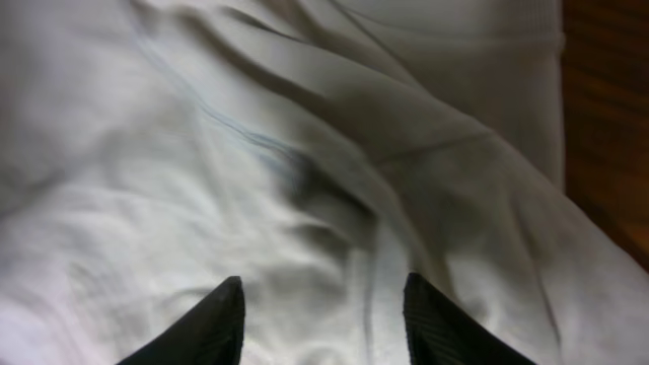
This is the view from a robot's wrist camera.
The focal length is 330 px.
Query: Where in the image do you see the wrinkled cloth, and how far from the camera (in metres)? Write "absent" for anything that's not in the picture.
Result: (203, 183), 0.127 m
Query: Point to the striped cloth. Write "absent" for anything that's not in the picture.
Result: absent
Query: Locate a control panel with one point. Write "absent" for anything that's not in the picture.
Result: absent
